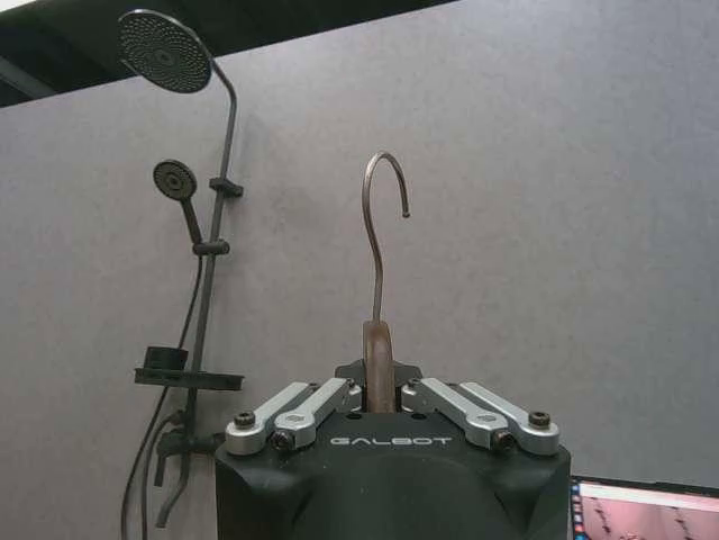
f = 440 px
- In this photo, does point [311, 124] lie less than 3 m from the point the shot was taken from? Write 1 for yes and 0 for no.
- 1
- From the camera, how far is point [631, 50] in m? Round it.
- The camera is 1.0 m from point [631, 50].
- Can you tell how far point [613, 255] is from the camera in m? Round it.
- It's roughly 0.9 m from the lens.
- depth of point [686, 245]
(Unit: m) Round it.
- It's about 0.9 m away.
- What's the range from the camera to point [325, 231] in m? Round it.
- 1.2 m.
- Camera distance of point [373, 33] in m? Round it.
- 1.3 m or so.
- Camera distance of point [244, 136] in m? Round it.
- Point [244, 136] sits about 1.4 m away.
